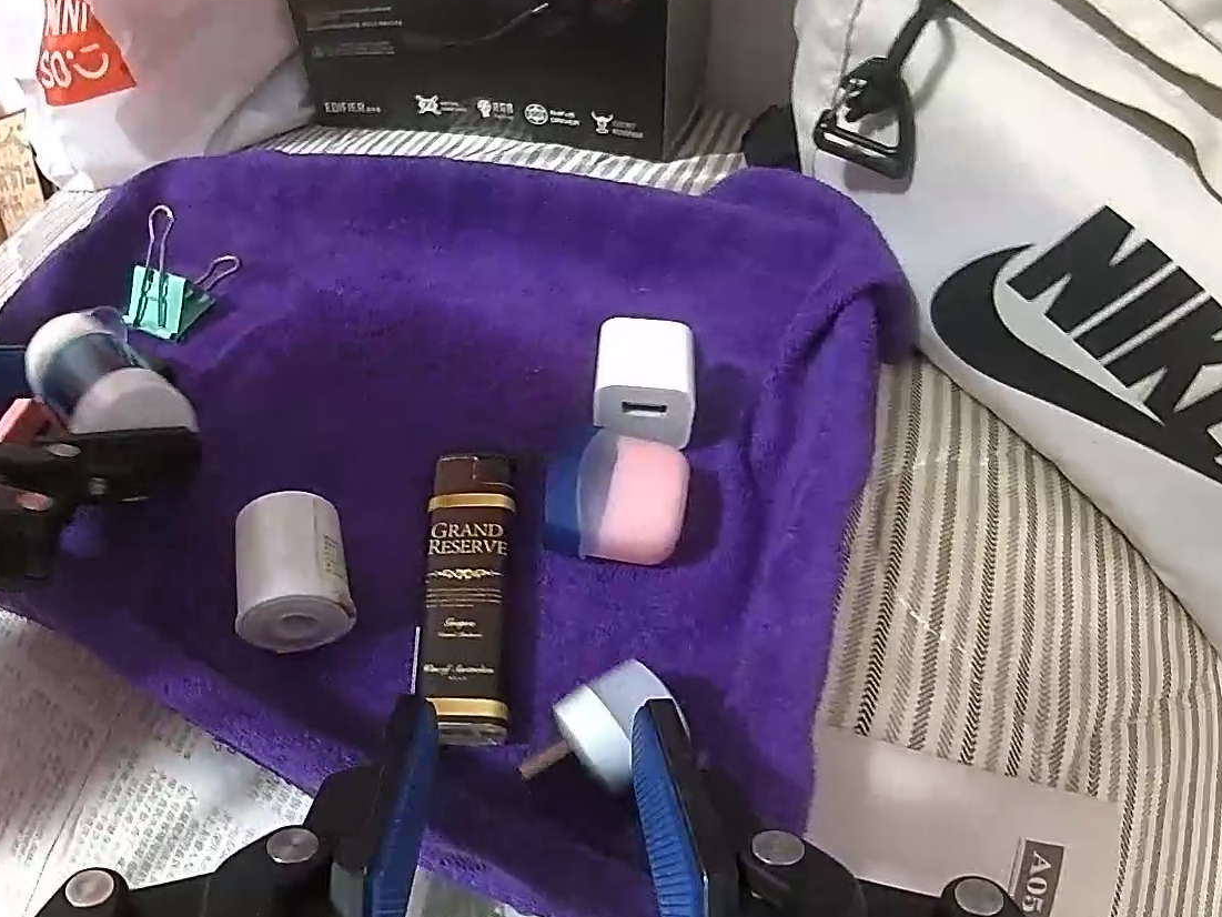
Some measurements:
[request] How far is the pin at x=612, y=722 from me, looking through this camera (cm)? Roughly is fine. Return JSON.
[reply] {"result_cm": 14}
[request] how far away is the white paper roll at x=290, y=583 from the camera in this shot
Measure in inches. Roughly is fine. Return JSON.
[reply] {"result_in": 6}
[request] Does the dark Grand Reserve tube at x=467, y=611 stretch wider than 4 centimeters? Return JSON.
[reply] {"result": false}
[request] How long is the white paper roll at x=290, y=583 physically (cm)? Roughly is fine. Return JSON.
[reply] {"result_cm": 4}
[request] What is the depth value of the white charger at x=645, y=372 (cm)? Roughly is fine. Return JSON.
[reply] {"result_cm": 18}
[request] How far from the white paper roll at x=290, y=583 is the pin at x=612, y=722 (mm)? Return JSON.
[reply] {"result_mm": 78}
